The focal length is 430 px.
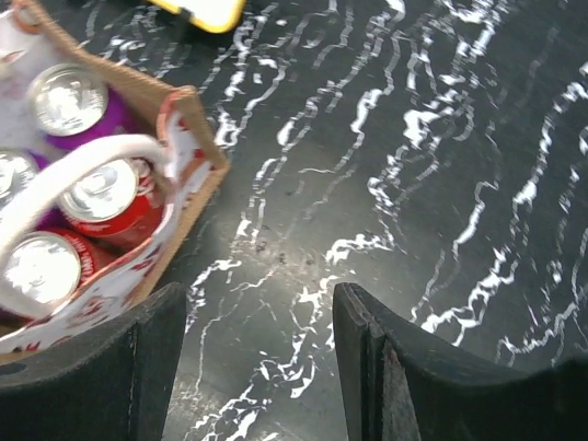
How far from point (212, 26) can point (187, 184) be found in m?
0.155

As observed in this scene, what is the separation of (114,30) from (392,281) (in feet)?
1.218

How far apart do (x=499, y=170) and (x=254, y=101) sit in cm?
25.0

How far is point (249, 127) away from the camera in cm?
42.2

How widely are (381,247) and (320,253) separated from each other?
0.189ft

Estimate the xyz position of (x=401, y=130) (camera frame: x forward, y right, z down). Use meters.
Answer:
(0.430, 0.105, -0.088)

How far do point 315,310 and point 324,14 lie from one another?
0.989ft

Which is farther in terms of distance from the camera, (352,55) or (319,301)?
(352,55)

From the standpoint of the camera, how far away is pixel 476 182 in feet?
1.387

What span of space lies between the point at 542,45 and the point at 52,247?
19.61 inches

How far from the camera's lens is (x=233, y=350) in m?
0.375

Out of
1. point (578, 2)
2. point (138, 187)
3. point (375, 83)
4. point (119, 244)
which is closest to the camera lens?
point (138, 187)

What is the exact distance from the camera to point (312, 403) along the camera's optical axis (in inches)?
14.52

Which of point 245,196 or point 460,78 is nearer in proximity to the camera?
point 245,196

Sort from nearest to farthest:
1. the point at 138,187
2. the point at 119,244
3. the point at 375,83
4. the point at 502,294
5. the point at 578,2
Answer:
the point at 138,187 → the point at 119,244 → the point at 502,294 → the point at 375,83 → the point at 578,2

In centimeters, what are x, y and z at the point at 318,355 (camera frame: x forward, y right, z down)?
(37.8, 2.1, 12.0)

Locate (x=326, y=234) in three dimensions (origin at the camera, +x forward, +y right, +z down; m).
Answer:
(0.403, 0.030, 0.014)

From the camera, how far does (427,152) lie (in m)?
0.427

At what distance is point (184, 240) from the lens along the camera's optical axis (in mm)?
394

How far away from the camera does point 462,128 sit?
434 millimetres

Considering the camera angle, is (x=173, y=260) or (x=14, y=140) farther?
(x=173, y=260)

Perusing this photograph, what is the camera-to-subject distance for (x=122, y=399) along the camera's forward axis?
0.269 ft

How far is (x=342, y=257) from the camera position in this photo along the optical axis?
39.9cm
